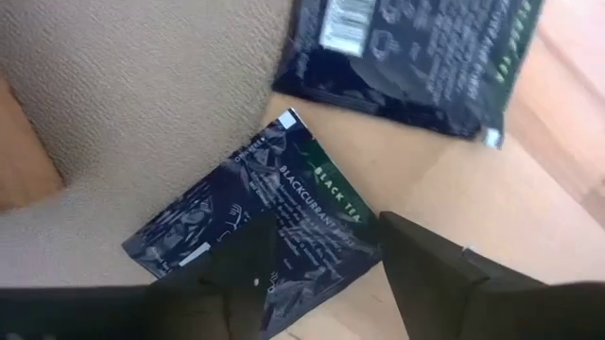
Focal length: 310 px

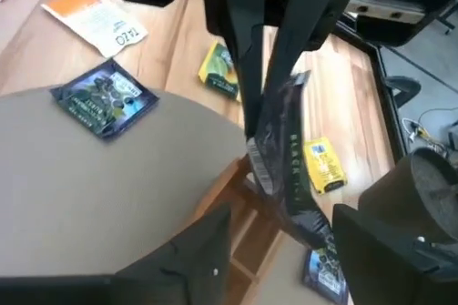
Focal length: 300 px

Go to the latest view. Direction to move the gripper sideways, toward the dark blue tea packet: left.
